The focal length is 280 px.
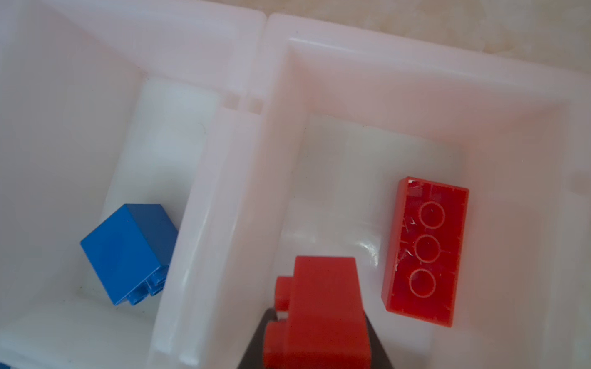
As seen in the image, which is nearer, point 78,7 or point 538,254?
point 538,254

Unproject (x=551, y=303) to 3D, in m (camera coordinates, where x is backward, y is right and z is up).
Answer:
(-0.085, 0.080, -0.035)

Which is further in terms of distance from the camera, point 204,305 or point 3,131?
point 3,131

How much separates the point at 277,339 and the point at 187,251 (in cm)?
4.9

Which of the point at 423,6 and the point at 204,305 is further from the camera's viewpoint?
the point at 423,6

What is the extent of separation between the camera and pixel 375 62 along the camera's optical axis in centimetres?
9.8

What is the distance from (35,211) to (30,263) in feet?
0.088

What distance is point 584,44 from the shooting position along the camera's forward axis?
155mm

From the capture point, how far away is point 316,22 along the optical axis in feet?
0.328

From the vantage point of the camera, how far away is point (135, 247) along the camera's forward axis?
155 millimetres

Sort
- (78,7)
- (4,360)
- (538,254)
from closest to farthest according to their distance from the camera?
(538,254), (78,7), (4,360)

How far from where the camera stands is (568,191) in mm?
85

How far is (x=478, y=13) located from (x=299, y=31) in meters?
0.143

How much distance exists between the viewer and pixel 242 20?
0.347ft

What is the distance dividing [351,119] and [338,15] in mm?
72

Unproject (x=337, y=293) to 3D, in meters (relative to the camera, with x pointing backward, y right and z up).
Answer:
(-0.077, 0.012, -0.027)

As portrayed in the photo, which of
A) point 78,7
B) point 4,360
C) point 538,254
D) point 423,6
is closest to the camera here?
point 538,254

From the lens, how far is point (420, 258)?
0.141 metres

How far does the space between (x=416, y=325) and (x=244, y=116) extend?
5.68 inches

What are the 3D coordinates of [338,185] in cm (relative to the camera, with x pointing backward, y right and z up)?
(-17.1, 2.8, 0.0)

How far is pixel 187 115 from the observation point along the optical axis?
19.1 centimetres

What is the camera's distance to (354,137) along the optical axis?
172 mm

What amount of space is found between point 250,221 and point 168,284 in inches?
1.35
